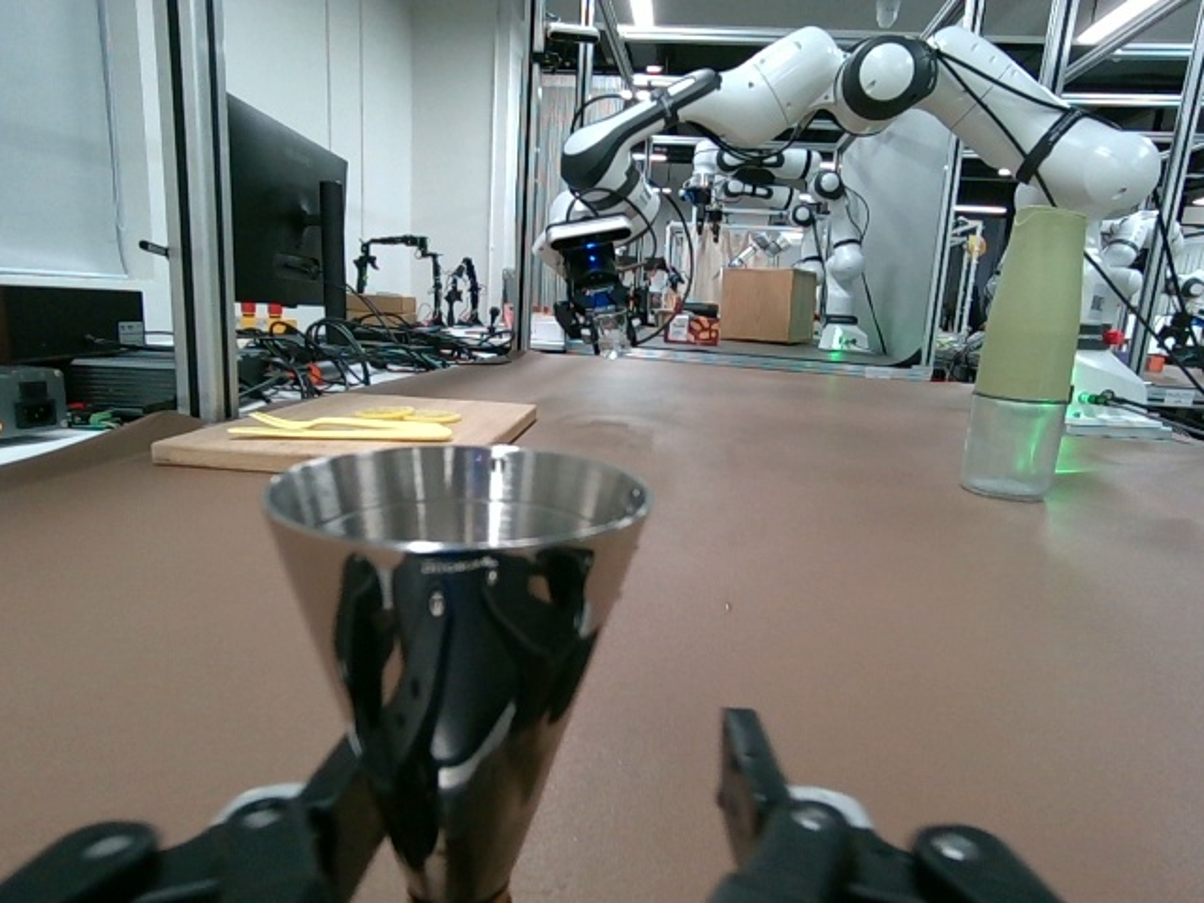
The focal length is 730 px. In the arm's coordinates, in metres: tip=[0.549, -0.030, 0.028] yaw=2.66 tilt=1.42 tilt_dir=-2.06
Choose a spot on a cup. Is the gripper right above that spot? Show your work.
Cup: pixel (458, 565)
Spot straight below the gripper: (558, 891)
Gap right in the image: about -0.007 m
Gap up in the image: about -0.080 m (as if seen from straight overhead; perspective puts the point's pixel above the landing spot)
Image right, in the arm's axes = (cos(yaw), sin(yaw)) = (cos(2.66), sin(2.66)) = (-0.886, 0.463)
Image up, in the arm's axes = (-sin(yaw), cos(yaw)) = (-0.463, -0.886)
Move = gap right * image right + gap up * image up = -0.007 * (-0.886, 0.463) + (-0.080) * (-0.463, -0.886) = (0.043, 0.068) m
New position = tip + move = (0.549, -0.030) + (0.043, 0.068) = (0.592, 0.038) m
Length of the move = sqrt(0.043^2 + 0.068^2) = 0.080 m
Lined up (within 0.02 m)? 0.080 >= 0.02, so no
